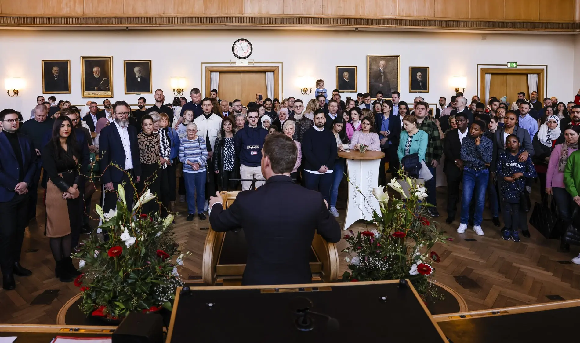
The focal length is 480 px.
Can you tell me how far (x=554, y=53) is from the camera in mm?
13906

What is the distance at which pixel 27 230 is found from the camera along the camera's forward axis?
6391mm

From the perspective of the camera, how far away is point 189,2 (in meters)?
12.1

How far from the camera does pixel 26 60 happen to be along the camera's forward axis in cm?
1260

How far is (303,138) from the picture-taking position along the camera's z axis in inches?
268

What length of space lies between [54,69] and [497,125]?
10988 millimetres

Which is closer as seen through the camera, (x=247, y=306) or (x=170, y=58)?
(x=247, y=306)

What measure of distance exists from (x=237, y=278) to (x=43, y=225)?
14.5ft

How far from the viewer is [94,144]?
27.6 ft

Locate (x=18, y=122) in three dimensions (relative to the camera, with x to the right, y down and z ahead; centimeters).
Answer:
(-264, -48, 462)

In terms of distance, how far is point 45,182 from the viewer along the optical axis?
5.89m

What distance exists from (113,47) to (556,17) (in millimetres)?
12152

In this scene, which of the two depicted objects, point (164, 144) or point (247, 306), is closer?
point (247, 306)

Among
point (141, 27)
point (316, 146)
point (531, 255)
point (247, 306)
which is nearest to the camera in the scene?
point (247, 306)

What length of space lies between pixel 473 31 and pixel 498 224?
807 cm

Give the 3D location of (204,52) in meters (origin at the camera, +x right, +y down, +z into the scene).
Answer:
(-2.30, -3.19, 12.78)

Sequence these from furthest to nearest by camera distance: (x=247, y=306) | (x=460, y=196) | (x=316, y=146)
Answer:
(x=460, y=196), (x=316, y=146), (x=247, y=306)

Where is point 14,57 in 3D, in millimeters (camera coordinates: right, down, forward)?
(-7300, -3022, 12578)

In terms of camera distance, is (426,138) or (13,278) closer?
(13,278)

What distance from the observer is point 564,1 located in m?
13.2

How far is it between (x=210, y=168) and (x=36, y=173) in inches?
99.5

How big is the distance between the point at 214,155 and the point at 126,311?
198 inches

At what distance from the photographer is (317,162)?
664cm
